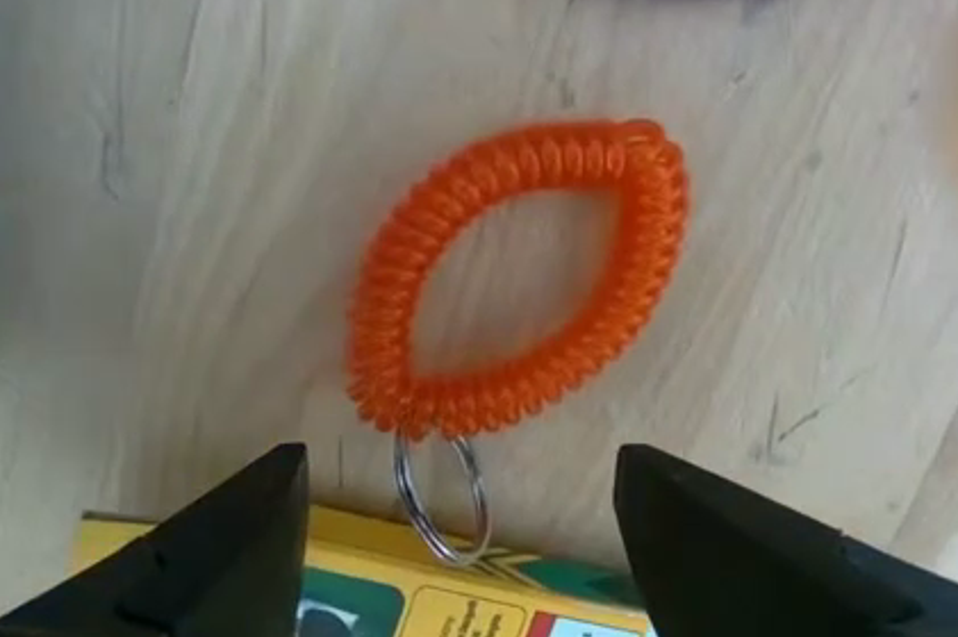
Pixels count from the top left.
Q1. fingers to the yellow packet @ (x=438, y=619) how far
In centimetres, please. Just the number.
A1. 2.9

